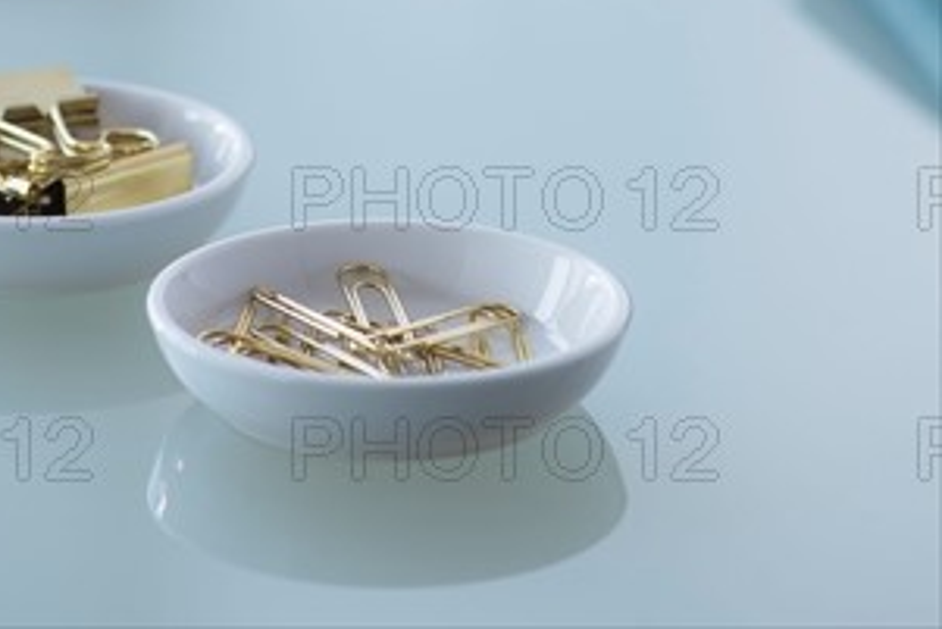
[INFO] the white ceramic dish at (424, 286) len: 0.091 m
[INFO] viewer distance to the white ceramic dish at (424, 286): 0.936 m
